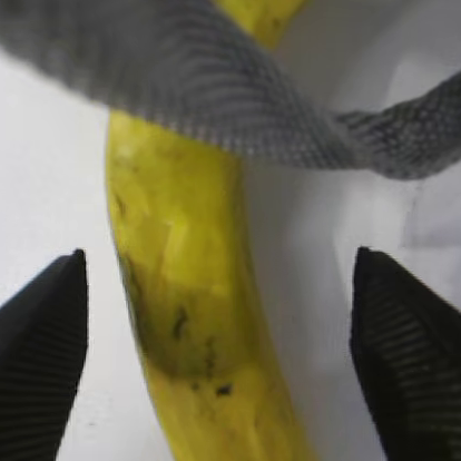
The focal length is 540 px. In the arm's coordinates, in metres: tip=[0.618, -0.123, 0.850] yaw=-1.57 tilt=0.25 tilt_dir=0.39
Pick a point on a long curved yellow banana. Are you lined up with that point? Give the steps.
Long curved yellow banana: pixel (187, 306)
Spot straight below the gripper: (216, 288)
Gap right in the image ≈ -0.006 m
Gap up in the image ≈ -0.003 m
Image right, in the arm's axes = (cos(yaw), sin(yaw)) = (cos(-1.57), sin(-1.57)) = (0.001, -1.000)
Image up, in the arm's axes = (-sin(yaw), cos(yaw)) = (1.000, 0.001)
Move = gap right × image right + gap up × image up = -0.006 × (0.001, -1.000) + (-0.003) × (1.000, 0.001) = (-0.003, 0.006) m
Goal = tip + move = (0.618, -0.123) + (-0.003, 0.006) = (0.615, -0.117) m
Length of the move = √((-0.003)² + 0.006²) = 0.007 m
Lined up (within 0.02 m)? 0.007 < 0.02, so yes
